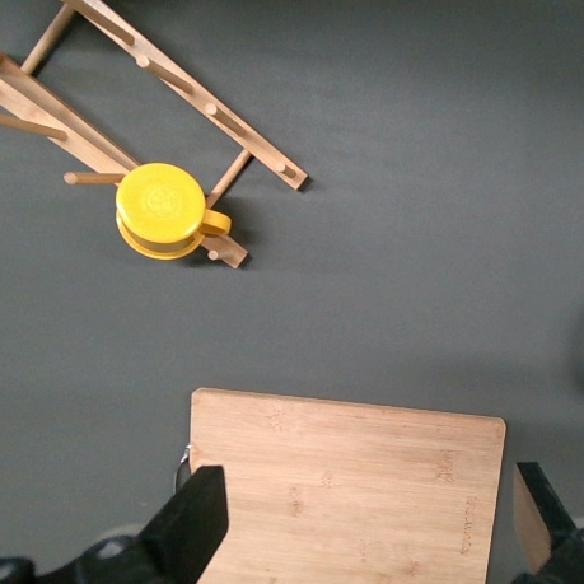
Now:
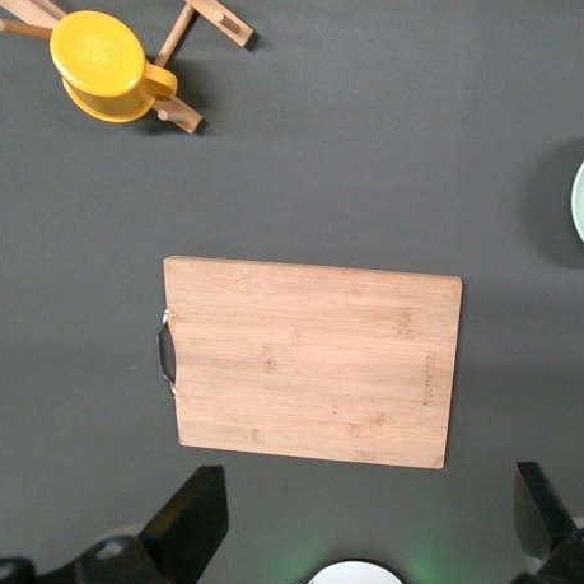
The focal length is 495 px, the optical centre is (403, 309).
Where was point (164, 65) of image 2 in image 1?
[215, 203]
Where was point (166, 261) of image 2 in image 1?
[194, 394]
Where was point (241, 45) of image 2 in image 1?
[294, 188]
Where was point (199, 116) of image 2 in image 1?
[244, 251]
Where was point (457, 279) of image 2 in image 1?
[500, 421]
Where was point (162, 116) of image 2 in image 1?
[212, 256]
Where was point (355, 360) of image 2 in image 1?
[389, 505]
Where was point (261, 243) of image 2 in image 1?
[297, 378]
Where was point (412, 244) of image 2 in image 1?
[455, 384]
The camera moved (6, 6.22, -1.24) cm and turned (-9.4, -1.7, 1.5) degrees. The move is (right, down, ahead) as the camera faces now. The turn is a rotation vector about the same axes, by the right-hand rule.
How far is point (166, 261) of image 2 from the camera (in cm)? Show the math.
Match in image 1: (194, 394)
Lens distortion: small
Corrected for the turn = (194, 394) rotated by (9.4, 1.7, -1.5) degrees = (215, 317)
Shift in y = 317 - 261 = 56 px
Pixels from centre = 317 - 309 = 8 px
Depth = (focal length * move down - pixels from centre * move ahead) / shift = (495 * 6.22 - 8 * (-1.24)) / 56 = (3078.9 - (-9.92)) / 56 = 3088.82 / 56 = 55.2 cm
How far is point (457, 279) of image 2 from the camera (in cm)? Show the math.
Match in image 1: (500, 421)
Lens distortion: small
Corrected for the turn = (500, 421) rotated by (9.4, 1.7, -1.5) degrees = (515, 336)
Shift in x = 515 - 457 = 58 px
Pixels from centre = 515 - 403 = 112 px
Depth = (focal length * move right - pixels from centre * move ahead) / shift = (495 * 6 - 112 * (-1.24)) / 58 = (2970 - (-138.88)) / 58 = 3108.88 / 58 = 53.6 cm
